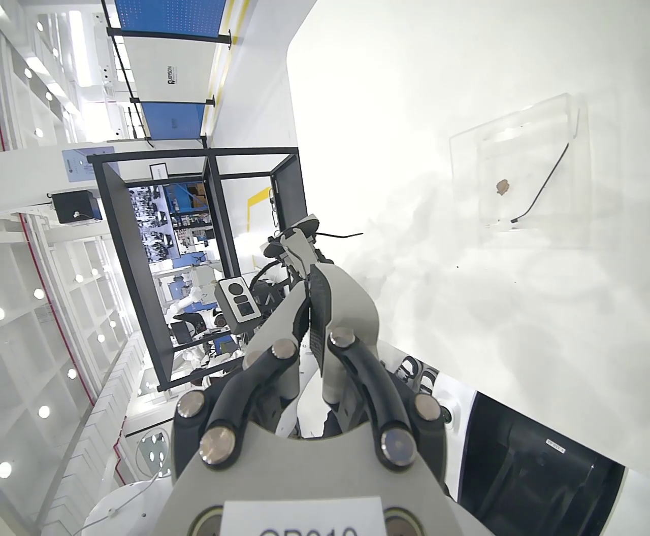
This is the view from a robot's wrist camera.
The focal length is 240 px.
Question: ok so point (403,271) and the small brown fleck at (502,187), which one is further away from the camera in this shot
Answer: point (403,271)

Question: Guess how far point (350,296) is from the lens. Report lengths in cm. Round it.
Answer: about 10 centimeters

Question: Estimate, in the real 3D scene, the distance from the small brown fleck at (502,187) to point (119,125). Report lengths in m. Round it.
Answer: about 5.34 meters

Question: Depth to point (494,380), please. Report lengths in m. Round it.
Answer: about 0.28 meters

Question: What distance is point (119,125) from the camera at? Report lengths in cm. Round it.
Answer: about 376 centimeters

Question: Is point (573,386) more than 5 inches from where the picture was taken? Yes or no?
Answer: yes

